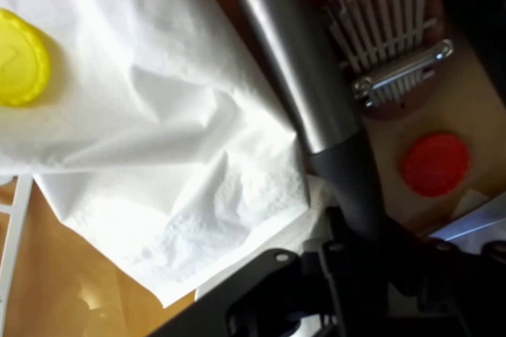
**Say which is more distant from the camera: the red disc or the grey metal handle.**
The red disc.

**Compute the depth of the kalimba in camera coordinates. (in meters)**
About 0.143 metres.

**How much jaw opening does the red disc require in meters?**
About 0.033 metres.

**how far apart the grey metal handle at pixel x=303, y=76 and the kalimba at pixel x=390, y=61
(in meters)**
About 0.051 metres.

